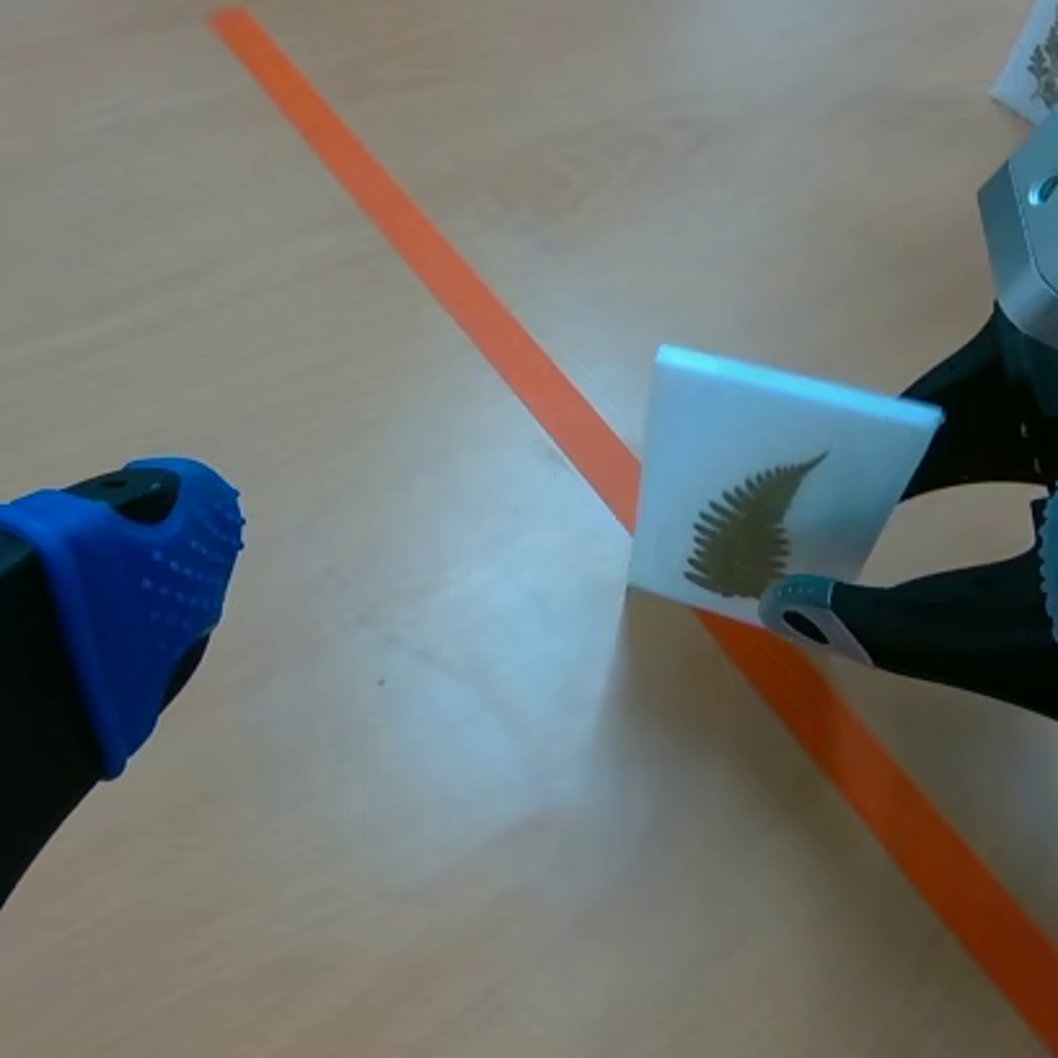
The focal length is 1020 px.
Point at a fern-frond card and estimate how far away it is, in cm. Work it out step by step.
Location: (774, 474)
Opposite edges: (642, 467), (884, 523)
Size in the image = sqrt((884 - 642)^2 + (523 - 467)^2) = 248 px
True size ≈ 6.0 cm
Distance = focal length * true size / size in the image = 1020 * 6.0 / 248 = 24.7 cm
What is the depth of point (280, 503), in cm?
32.2
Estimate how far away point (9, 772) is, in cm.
8.0
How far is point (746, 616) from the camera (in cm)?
29.3
